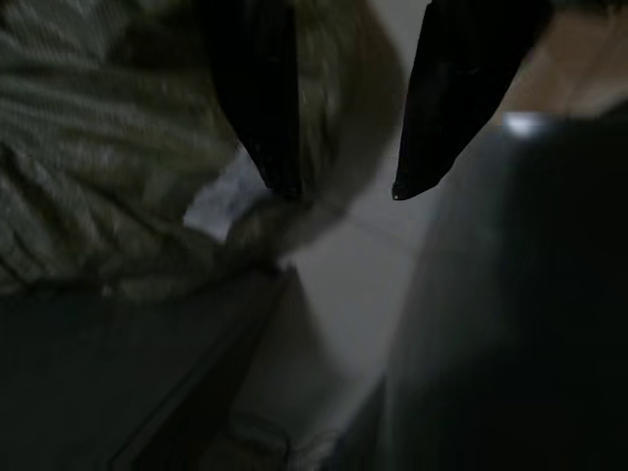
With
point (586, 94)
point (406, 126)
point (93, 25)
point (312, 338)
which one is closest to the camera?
point (406, 126)

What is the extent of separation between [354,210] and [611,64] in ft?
1.680

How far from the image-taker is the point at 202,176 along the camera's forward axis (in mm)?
441

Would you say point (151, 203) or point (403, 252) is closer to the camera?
point (151, 203)

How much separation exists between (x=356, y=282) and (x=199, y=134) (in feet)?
1.820

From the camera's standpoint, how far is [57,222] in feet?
1.364

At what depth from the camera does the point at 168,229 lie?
18.41 inches

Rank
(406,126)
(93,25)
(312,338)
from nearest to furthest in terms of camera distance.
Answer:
(406,126)
(93,25)
(312,338)

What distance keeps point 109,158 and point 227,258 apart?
0.201m

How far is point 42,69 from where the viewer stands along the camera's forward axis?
0.351 metres

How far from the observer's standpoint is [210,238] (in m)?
0.501

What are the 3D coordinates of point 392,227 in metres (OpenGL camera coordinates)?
(0.169, 0.031, -0.829)

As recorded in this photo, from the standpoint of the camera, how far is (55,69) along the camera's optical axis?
350 millimetres

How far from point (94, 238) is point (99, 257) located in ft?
0.079

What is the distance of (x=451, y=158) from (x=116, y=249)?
44.5 centimetres

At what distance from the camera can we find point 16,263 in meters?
0.419

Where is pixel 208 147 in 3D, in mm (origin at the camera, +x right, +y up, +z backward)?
(-115, 102, -423)

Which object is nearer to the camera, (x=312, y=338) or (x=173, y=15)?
(x=173, y=15)

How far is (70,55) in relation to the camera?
34.5 centimetres

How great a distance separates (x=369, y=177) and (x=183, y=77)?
0.483 metres

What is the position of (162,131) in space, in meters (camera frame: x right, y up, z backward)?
(-0.157, 0.114, -0.400)

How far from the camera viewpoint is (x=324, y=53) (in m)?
0.458

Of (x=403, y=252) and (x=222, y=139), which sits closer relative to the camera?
(x=222, y=139)
